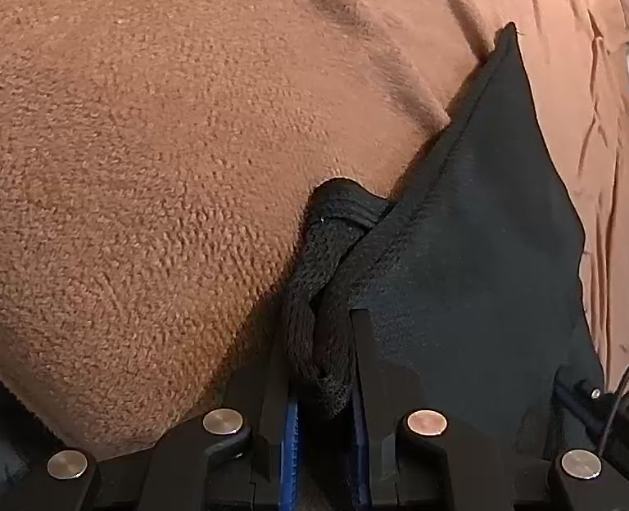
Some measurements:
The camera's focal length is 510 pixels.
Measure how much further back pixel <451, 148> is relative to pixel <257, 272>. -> 7.0 cm
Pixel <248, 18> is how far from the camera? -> 11.4 cm
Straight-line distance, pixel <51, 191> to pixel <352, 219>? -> 8.1 cm
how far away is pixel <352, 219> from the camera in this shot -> 13.8 cm
